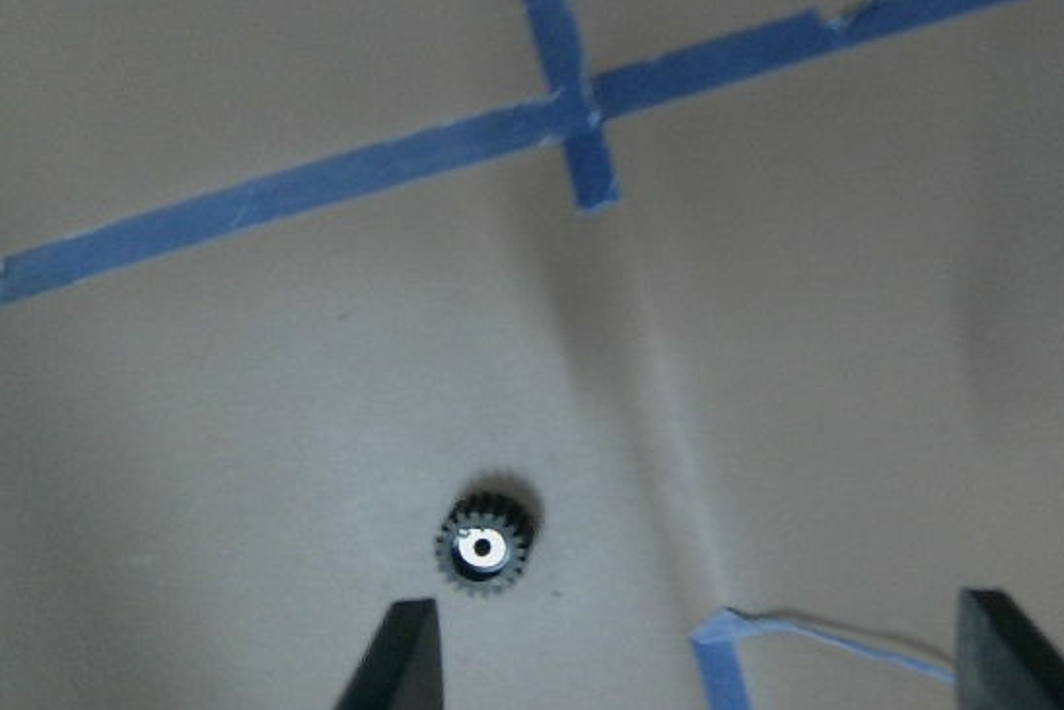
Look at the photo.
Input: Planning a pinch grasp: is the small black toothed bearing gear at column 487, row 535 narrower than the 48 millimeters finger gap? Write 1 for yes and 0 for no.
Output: 1
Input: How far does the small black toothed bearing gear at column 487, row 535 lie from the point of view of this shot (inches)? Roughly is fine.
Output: 8 inches
